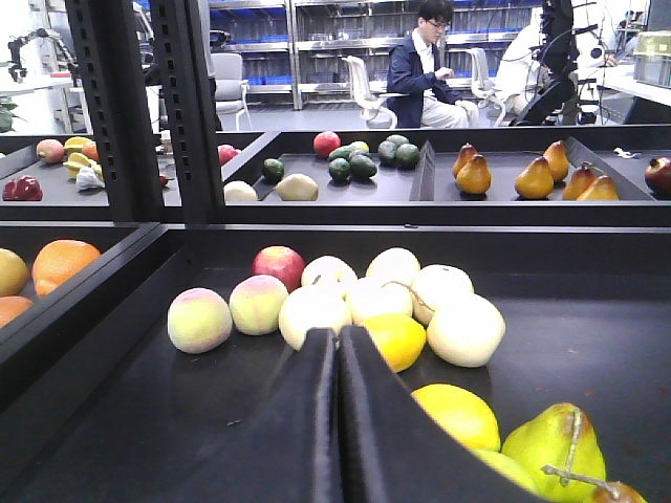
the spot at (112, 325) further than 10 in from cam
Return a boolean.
True

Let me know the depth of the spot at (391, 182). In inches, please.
Somewhere near 50.9 in.

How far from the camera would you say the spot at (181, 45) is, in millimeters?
I'd estimate 783 mm.

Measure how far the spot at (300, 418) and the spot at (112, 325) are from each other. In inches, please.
They're about 25.4 in apart.

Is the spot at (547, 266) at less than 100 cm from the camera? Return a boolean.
True

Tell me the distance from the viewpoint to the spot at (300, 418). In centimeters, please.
7.8 cm from the camera.

